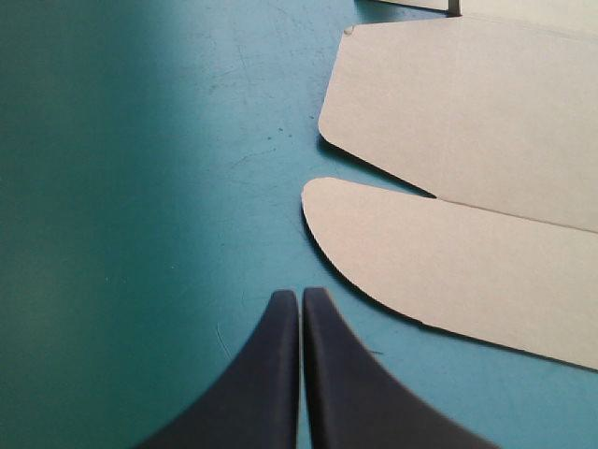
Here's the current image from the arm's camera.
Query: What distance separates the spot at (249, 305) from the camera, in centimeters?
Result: 29.4 centimeters.
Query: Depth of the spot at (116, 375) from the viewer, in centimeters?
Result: 26.4 centimeters.
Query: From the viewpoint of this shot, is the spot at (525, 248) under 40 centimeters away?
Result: Yes.
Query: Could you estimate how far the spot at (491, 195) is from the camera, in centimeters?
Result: 35.8 centimeters.
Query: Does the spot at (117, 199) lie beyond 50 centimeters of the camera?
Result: No.
